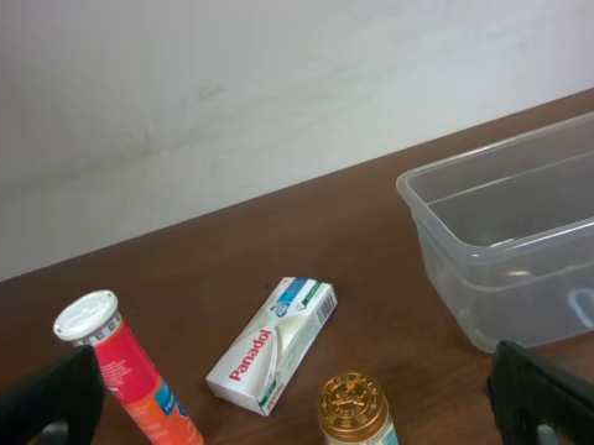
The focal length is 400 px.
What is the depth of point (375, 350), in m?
0.310
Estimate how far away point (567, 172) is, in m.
0.341
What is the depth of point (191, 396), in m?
0.323
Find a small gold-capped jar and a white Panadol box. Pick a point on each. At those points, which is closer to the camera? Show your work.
Small gold-capped jar: pixel (352, 401), depth ≈ 21.4 cm
White Panadol box: pixel (250, 376), depth ≈ 28.7 cm
Compare the depths: 21.4 < 28.7
Closer: small gold-capped jar
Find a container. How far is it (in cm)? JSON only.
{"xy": [552, 211], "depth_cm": 35.6}
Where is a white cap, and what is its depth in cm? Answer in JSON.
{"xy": [84, 315], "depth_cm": 20.2}
